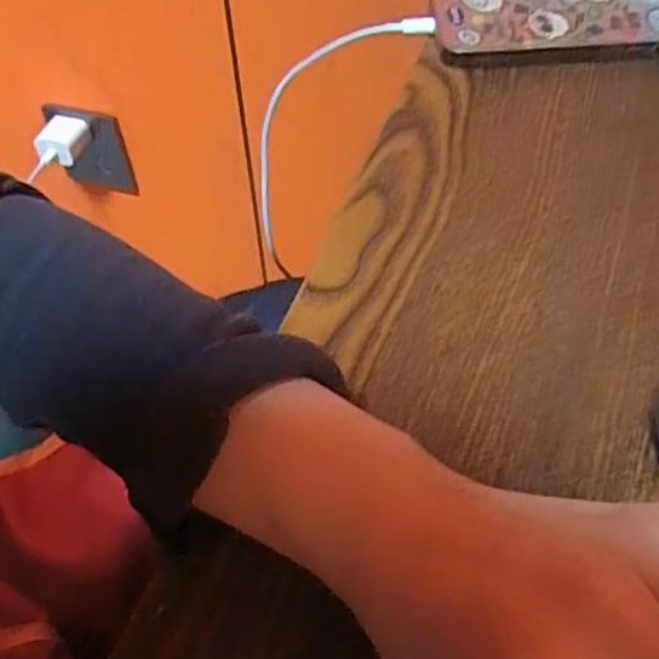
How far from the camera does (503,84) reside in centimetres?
39.8

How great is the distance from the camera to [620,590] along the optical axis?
140 mm

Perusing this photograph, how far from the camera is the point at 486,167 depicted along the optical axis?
356mm

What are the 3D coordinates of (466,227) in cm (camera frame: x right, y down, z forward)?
(6.0, -4.0, 33.3)

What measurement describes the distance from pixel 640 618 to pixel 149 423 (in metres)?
0.16

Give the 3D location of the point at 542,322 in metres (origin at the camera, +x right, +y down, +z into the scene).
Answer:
(0.084, 0.000, 0.295)

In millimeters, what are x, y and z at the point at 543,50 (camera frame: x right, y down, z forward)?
(107, -132, 405)

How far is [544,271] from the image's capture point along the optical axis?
31.4 cm

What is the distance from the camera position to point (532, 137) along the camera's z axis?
36.5 cm

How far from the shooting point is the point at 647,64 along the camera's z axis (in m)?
0.40

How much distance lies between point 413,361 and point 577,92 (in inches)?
7.27

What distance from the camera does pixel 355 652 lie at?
0.680 ft

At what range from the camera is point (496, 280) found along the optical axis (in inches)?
12.26

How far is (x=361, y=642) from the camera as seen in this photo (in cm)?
20.9
